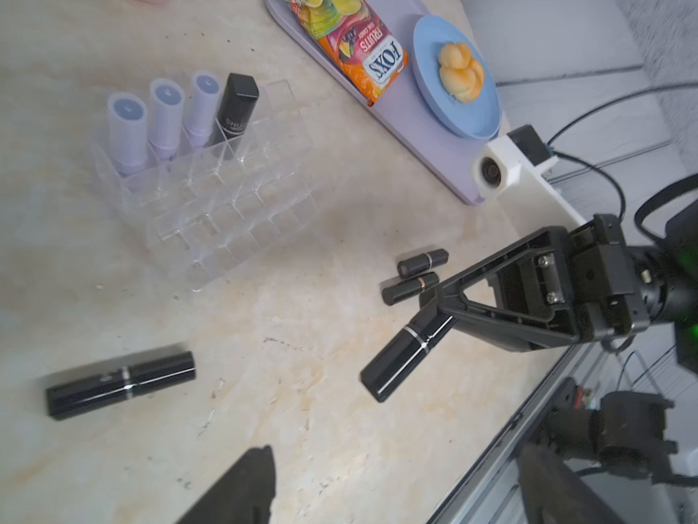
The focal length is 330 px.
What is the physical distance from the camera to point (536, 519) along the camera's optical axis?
7.6 cm

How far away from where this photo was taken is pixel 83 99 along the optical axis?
10.74 inches

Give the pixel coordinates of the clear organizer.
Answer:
(218, 202)

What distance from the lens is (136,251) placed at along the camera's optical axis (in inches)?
10.38

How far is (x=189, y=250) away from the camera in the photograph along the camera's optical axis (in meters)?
0.281

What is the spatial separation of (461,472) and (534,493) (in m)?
0.339

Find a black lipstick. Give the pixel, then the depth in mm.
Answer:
[407, 351], 181 mm

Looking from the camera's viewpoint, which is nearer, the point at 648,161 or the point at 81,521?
the point at 81,521

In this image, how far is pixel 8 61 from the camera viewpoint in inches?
10.13

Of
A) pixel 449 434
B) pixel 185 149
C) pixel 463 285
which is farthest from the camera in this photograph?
pixel 449 434

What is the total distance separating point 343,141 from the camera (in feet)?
1.286

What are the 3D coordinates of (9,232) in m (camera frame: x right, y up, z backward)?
(-0.207, 0.017, -0.234)

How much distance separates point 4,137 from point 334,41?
0.959 feet

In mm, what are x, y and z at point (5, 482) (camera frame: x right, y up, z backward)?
(-186, -113, -205)

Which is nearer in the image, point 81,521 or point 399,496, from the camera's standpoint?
point 81,521

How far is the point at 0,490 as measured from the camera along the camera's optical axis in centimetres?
20.4

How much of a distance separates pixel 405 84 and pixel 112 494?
1.637 ft

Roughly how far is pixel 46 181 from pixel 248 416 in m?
0.206

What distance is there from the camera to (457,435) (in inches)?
14.61
